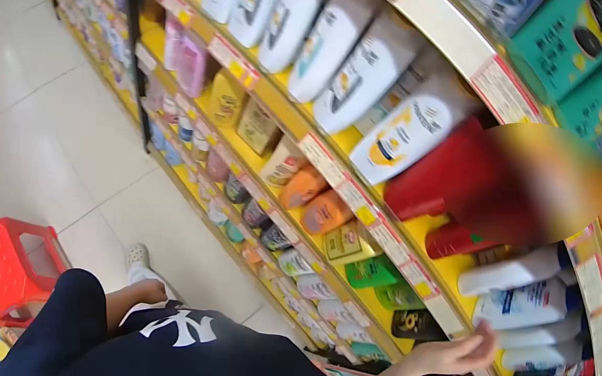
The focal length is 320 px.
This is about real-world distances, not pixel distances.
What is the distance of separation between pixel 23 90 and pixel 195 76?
1.450 m

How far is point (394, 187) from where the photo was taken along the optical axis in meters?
0.451

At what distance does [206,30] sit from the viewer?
1.524 feet

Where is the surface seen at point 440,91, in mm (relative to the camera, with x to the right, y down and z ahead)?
(149, -93, 294)

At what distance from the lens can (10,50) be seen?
4.041 ft

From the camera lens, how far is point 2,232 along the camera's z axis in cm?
63.8

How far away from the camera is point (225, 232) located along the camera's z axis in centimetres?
122.0

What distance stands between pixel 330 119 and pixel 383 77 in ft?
0.365

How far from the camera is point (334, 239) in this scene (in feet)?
2.137

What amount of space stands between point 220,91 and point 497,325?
65.0cm

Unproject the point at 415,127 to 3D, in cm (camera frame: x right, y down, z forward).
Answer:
(13.3, -6.4, 34.1)

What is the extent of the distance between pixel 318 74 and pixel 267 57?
86 mm

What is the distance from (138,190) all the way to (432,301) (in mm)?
1248

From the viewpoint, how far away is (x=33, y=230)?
2.853 feet

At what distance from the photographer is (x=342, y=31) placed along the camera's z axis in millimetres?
332

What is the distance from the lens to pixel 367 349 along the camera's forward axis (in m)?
0.851

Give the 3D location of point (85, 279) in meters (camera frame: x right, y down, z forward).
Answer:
(-0.236, 0.113, 0.289)
